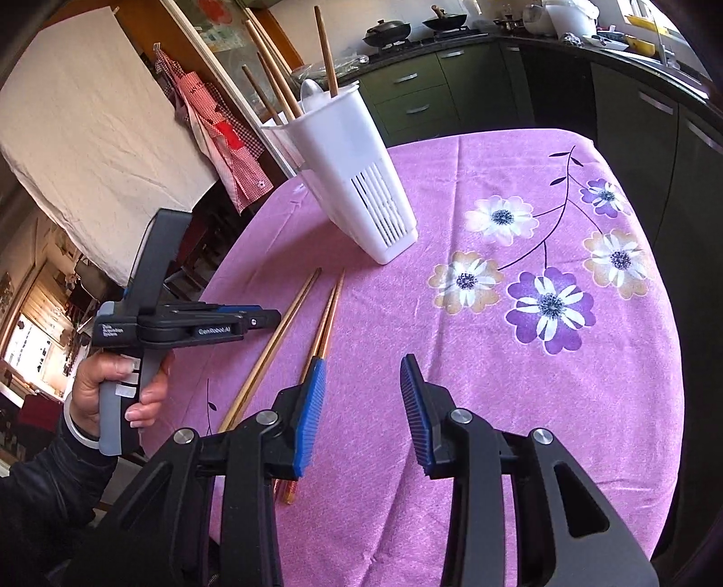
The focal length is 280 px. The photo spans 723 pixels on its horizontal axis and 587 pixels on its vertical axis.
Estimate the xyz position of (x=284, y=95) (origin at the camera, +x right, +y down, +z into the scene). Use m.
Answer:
(-0.048, -0.129, 0.137)

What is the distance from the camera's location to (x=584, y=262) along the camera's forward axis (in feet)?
0.562

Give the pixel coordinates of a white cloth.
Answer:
(90,126)

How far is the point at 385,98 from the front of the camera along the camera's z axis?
136.1 cm

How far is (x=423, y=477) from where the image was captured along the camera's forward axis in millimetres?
145

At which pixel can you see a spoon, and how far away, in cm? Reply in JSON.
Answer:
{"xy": [311, 90], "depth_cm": 20.0}

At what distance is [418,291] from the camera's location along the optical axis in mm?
234

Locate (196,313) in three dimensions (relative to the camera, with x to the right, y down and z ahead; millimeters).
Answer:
(-123, 12, 184)

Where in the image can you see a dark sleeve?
[56, 482]

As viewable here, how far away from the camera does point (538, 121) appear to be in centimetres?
103.1

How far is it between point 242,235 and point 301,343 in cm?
32.5

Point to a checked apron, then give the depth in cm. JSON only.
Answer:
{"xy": [216, 135], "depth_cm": 99.2}

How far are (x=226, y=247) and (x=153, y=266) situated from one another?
244.6 centimetres

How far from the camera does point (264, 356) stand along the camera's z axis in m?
0.264

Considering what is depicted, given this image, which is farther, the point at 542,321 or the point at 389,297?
the point at 389,297

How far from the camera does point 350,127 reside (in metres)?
0.172

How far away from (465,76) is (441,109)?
0.280 metres

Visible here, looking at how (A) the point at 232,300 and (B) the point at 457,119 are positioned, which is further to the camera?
(B) the point at 457,119

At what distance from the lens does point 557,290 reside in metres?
0.173

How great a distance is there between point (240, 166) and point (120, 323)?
1.227 m

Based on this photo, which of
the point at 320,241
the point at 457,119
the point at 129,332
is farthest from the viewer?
the point at 457,119

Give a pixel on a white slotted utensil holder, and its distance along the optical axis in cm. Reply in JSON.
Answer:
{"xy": [356, 172], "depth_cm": 19.5}
